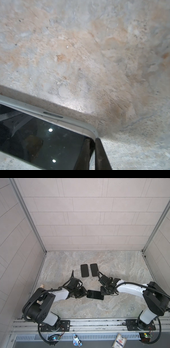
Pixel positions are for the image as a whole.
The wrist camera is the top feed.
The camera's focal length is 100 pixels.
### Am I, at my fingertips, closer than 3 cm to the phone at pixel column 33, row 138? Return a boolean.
false

